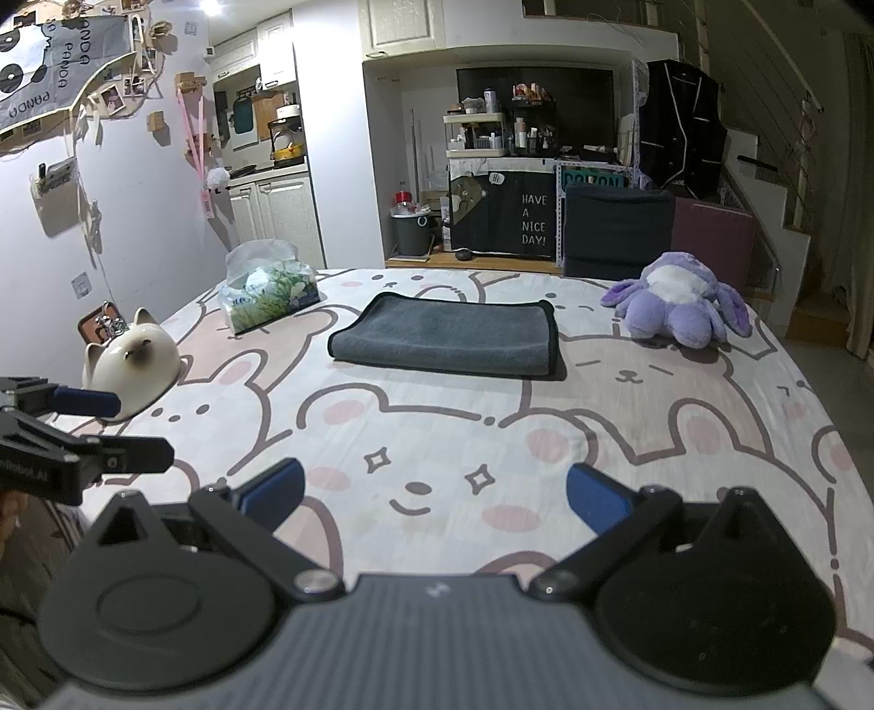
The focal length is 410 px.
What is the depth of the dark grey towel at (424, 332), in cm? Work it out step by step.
True size ~ 29.7 cm
Endpoints: (345, 328), (557, 340)
Apparent size = sqrt((557 - 345)**2 + (340 - 328)**2) = 212 px
Depth = focal length * true size / apparent size = 410 * 29.7 / 212 = 57.4 cm
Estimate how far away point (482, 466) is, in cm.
37.0
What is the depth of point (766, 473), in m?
0.303
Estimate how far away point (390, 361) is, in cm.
51.3
